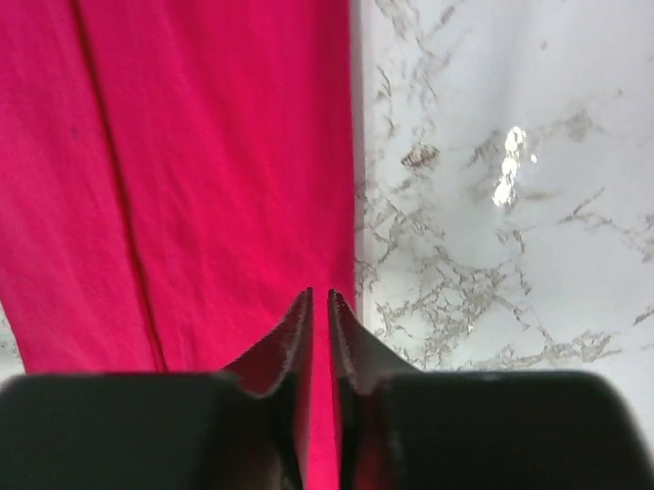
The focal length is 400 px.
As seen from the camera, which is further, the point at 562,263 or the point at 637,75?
the point at 562,263

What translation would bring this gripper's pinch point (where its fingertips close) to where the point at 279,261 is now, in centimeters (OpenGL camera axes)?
(-1.8, 1.4, -2.5)

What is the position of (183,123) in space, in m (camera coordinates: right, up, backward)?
(-0.058, 0.050, -0.162)

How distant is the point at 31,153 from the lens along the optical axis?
0.197 m

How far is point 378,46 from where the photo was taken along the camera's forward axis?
0.135 m

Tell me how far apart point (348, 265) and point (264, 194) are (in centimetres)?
4.6

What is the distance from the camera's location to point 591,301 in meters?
0.144

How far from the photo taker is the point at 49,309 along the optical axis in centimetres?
23.9

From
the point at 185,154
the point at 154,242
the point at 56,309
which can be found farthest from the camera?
the point at 56,309

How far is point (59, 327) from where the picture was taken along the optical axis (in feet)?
0.794

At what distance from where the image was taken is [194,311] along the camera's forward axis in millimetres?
201

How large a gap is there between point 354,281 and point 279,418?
108 millimetres

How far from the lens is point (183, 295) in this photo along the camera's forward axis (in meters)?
0.200

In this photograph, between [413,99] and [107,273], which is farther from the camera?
[107,273]

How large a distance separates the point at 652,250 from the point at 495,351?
6.5 centimetres

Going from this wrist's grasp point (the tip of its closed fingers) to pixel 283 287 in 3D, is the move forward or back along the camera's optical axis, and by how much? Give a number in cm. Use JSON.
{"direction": "forward", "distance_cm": 3.0}

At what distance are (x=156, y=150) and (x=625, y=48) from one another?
0.561ft

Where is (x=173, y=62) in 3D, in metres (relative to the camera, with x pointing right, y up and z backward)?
(-0.059, 0.071, -0.153)

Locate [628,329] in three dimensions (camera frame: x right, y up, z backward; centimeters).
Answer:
(11.0, -3.0, -14.3)

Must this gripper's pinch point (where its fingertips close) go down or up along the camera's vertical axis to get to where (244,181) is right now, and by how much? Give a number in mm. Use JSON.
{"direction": "up", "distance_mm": 47}

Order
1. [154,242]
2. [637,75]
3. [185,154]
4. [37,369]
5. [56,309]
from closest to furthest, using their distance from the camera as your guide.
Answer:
1. [637,75]
2. [185,154]
3. [154,242]
4. [56,309]
5. [37,369]

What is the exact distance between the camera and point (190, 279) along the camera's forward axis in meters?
0.194

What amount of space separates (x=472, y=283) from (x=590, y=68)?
0.263ft

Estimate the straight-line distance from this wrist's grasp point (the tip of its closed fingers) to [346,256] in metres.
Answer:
0.026

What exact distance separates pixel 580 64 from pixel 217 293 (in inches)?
6.60

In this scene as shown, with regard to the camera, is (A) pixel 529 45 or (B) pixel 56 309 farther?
(B) pixel 56 309

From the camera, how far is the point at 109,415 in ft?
0.105
